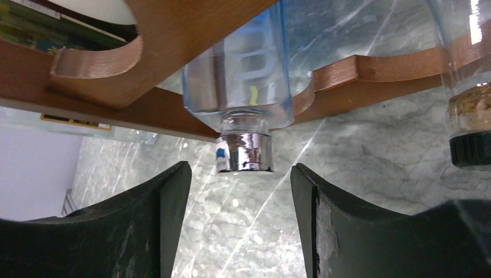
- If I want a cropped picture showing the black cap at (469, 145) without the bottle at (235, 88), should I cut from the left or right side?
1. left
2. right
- 1
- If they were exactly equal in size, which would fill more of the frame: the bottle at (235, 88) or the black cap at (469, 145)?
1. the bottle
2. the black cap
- 2
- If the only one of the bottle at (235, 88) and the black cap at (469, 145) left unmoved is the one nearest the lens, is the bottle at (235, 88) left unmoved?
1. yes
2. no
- 2
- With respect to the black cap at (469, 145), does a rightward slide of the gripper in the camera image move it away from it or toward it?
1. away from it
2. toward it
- 2
